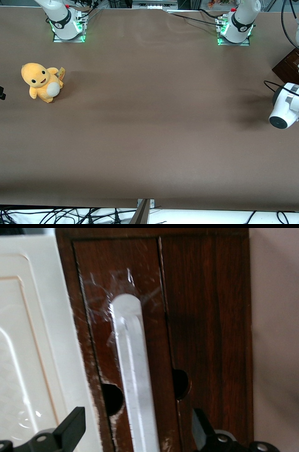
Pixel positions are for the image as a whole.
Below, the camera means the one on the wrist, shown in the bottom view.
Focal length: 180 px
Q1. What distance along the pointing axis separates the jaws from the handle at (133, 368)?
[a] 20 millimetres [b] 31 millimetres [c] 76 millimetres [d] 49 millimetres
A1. b

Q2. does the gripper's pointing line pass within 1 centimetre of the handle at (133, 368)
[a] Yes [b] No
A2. b

